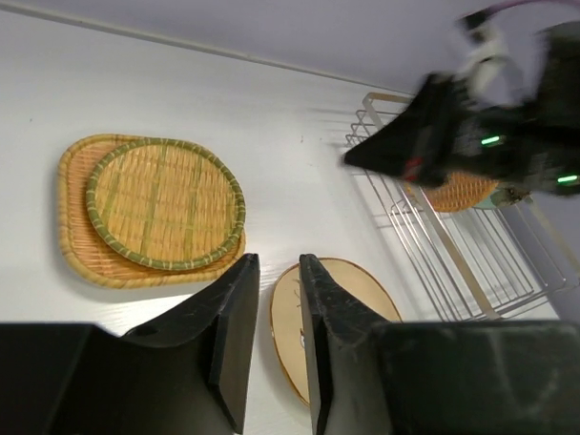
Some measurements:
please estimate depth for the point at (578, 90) 23.2 centimetres
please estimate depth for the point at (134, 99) 51.9 centimetres
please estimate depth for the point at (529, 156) 27.2 centimetres
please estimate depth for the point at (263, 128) 61.3 centimetres
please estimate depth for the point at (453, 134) 29.9 centimetres
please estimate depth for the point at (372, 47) 81.1 centimetres
